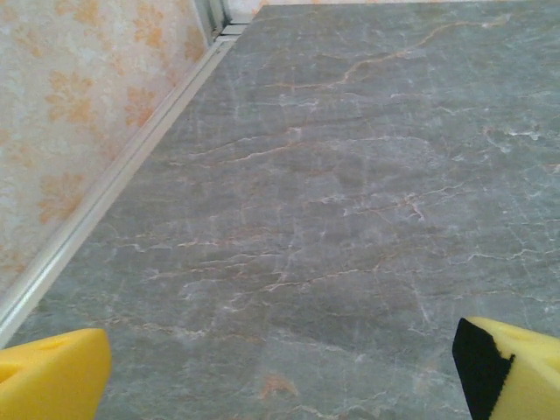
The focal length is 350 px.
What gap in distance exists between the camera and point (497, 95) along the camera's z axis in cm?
27.9

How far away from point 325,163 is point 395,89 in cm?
10.6

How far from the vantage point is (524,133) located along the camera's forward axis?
250mm

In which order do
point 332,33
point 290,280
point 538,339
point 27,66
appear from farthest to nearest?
point 332,33
point 27,66
point 290,280
point 538,339

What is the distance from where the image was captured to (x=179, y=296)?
21.6 centimetres

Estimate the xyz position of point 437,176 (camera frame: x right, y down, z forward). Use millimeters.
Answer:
(113, -24, 239)

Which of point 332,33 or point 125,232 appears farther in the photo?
point 332,33

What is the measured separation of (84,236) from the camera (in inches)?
10.35

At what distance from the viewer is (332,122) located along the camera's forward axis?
0.955 ft

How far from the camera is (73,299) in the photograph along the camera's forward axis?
22.7 cm

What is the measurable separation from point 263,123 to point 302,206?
101 millimetres

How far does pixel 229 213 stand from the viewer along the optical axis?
0.25 metres

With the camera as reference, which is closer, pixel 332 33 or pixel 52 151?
pixel 52 151

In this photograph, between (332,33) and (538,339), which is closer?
(538,339)

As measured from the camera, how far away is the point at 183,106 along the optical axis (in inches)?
13.63

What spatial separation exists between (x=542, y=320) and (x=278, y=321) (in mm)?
136

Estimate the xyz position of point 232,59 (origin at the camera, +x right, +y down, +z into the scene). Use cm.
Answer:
(-4.9, -17.0, 38.5)

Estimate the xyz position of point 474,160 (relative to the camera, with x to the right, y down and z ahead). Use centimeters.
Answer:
(14.1, -3.6, 24.2)

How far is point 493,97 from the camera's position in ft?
0.91

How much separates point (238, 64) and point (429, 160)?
0.23 m

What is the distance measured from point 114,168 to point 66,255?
12.5cm

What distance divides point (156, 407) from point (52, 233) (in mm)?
230

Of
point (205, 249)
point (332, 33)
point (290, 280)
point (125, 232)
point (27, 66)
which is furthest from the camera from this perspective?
point (332, 33)
